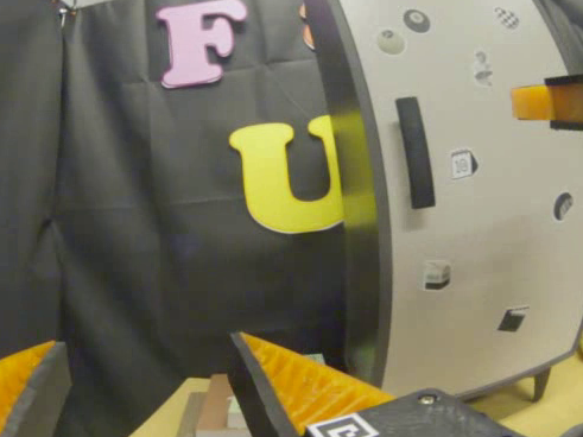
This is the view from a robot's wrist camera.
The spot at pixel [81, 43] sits 99.2 centimeters from the camera.
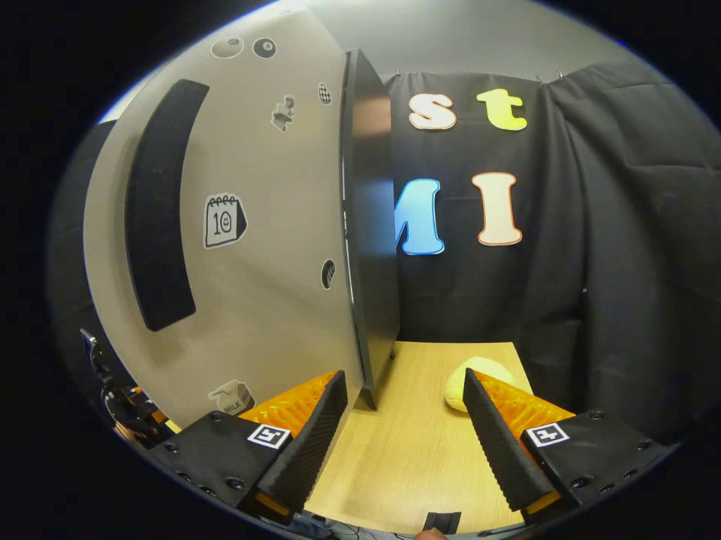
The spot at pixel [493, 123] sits 63.6 centimeters from the camera.
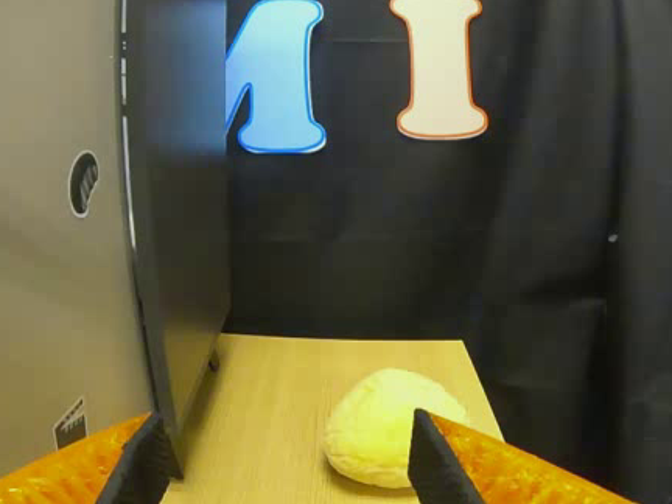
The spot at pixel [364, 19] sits 72.4 centimeters from the camera.
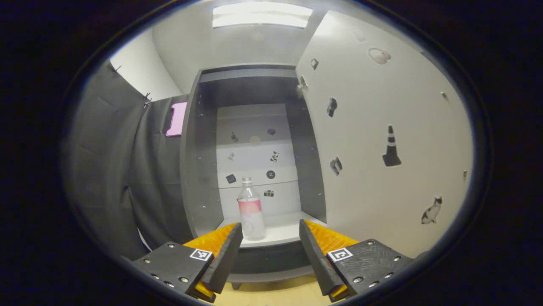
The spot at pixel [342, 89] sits 22.2 centimeters from the camera.
